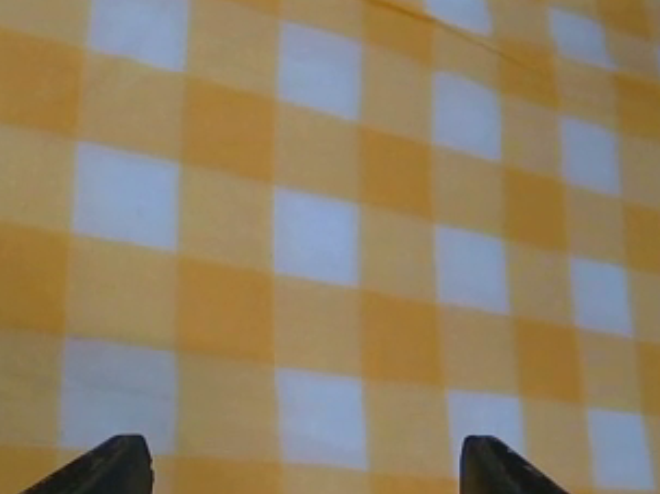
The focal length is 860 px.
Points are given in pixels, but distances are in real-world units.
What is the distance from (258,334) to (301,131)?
0.201 feet

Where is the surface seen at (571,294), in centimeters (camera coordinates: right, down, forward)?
(7.7, 1.5, 26.9)

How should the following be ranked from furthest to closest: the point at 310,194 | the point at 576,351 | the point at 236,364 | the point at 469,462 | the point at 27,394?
the point at 576,351, the point at 310,194, the point at 236,364, the point at 27,394, the point at 469,462

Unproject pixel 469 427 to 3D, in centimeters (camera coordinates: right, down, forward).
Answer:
(3.9, 5.0, 23.1)

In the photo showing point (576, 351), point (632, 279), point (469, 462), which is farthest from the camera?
point (632, 279)

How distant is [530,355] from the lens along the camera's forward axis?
9.92 inches

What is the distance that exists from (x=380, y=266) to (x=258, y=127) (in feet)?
0.16

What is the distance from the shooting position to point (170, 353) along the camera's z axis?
0.20m

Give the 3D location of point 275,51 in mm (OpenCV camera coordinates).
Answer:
(-15, -54, 247)

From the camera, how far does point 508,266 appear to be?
0.854ft

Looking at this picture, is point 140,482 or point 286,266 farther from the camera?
point 286,266

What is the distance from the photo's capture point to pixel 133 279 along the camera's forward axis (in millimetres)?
203

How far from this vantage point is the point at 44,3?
0.22 m

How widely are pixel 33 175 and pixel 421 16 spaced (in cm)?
13.6

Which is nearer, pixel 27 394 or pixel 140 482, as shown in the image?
pixel 140 482

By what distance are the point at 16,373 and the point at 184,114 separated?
0.08 metres

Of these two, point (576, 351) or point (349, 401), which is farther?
point (576, 351)

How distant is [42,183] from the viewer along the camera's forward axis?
0.662 ft

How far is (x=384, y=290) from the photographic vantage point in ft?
0.77

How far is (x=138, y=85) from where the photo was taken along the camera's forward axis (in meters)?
0.22

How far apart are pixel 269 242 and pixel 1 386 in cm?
7.6

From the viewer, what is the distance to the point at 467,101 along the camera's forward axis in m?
0.28

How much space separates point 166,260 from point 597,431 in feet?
0.46
